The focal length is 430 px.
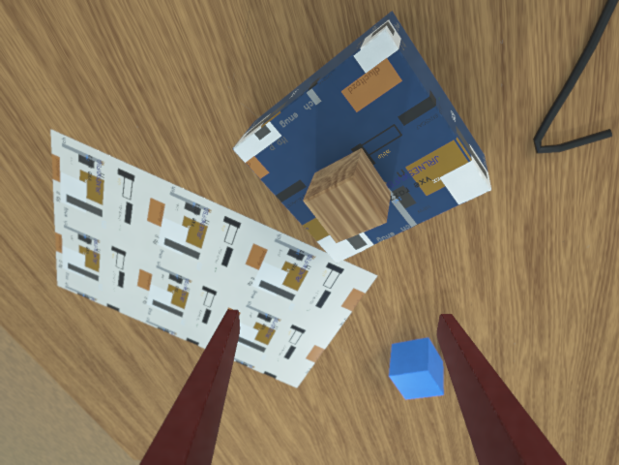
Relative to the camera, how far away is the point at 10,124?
14.11 inches

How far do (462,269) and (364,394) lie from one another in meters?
0.213

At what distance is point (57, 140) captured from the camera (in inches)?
14.06

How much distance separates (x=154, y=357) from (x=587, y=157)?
1.629 ft

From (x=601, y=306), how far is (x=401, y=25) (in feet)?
0.865

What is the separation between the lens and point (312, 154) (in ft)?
0.853

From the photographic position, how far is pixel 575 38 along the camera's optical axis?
9.15 inches

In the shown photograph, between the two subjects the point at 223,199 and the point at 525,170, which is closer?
the point at 525,170

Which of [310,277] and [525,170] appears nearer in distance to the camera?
[525,170]

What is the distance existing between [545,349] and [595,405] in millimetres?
93

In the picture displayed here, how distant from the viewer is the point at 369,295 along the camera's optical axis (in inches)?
15.15

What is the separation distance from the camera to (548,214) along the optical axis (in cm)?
29.8

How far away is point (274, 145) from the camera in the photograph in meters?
0.262

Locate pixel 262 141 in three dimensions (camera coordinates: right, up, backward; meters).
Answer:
(-0.029, 0.055, -0.262)

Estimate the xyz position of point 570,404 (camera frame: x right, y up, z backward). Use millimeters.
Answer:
(251, -165, -412)

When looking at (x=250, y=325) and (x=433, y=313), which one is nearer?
(x=433, y=313)

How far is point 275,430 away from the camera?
1.894 feet
